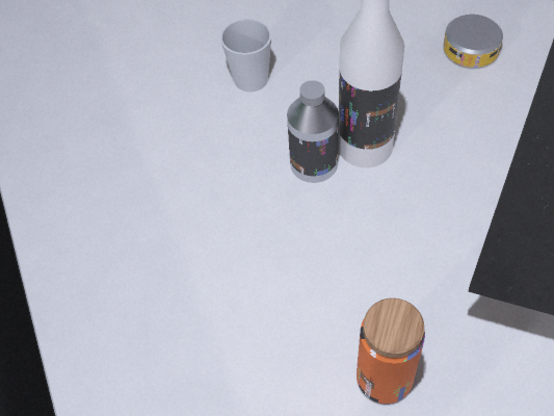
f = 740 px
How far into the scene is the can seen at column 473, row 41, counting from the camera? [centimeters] Roughly 107.2 centimetres.
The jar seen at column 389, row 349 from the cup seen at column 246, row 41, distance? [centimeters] Roughly 55.5 centimetres.
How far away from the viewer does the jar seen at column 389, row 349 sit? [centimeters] Roughly 69.5 centimetres.
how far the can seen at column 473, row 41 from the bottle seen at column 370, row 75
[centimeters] Roughly 29.9 centimetres.
